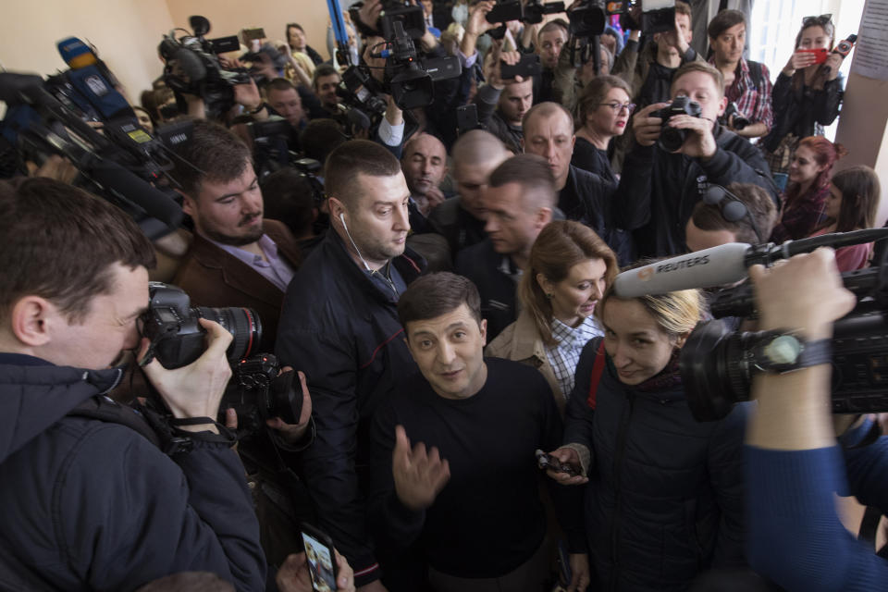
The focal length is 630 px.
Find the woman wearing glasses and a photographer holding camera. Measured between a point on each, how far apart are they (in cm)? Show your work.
Woman wearing glasses: at (805, 92), depth ≈ 274.7 cm
Photographer holding camera: at (681, 160), depth ≈ 183.3 cm
Difference across the image ≈ 101.0 cm
Depth difference = 274.7 - 183.3 = 91.4 cm
Straight-line distance = √(difference across the image² + depth difference²) = √(101.0² + 91.4²) = 136.2 cm
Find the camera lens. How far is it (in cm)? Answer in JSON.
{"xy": [716, 369], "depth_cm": 71.2}
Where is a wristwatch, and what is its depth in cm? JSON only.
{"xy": [789, 351], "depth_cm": 63.2}
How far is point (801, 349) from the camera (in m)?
0.632
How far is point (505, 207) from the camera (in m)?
1.565
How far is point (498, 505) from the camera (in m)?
1.198
